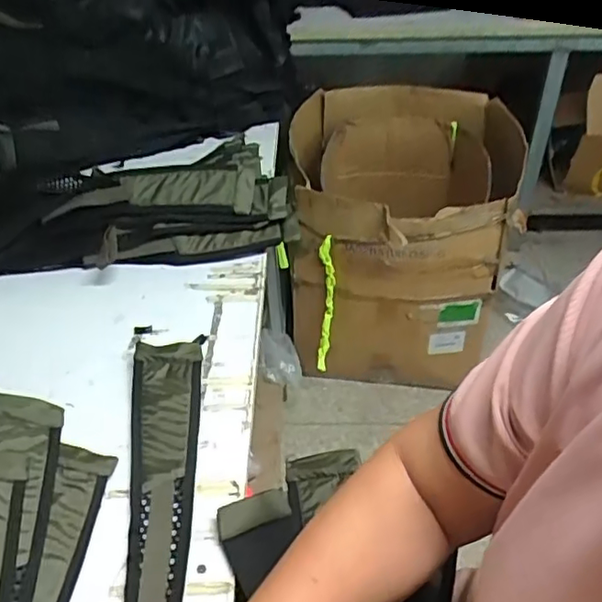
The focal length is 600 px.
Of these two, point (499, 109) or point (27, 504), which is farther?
point (499, 109)

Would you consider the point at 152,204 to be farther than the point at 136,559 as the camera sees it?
Yes

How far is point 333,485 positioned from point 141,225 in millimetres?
439

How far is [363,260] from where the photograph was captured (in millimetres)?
1306

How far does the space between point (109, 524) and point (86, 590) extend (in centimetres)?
5.7

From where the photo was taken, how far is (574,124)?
1.957m

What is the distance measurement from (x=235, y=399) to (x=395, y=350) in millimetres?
874

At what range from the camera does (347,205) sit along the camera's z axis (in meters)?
1.283

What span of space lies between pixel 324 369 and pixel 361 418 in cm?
18.6

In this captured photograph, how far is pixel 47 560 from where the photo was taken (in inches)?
19.77

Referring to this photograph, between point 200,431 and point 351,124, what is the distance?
49.59 inches

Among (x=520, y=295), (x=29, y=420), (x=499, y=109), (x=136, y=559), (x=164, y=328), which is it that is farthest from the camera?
(x=520, y=295)

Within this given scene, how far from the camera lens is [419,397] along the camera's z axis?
5.335 feet

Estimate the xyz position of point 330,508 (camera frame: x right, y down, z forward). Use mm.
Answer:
(21, 145, 417)

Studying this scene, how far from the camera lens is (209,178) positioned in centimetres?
81.1

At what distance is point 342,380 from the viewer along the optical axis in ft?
5.369

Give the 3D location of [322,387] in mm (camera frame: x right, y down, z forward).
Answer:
(59, 236, 1630)

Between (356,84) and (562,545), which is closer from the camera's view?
(562,545)

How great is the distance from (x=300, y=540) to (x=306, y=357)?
1171 mm

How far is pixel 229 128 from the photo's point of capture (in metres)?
1.112

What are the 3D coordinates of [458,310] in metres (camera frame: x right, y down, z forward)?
(0.365, 0.022, 1.390)

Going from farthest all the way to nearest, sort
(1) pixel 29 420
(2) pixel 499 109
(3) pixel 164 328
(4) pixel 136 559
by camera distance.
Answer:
(2) pixel 499 109
(3) pixel 164 328
(1) pixel 29 420
(4) pixel 136 559

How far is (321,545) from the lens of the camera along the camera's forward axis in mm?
399
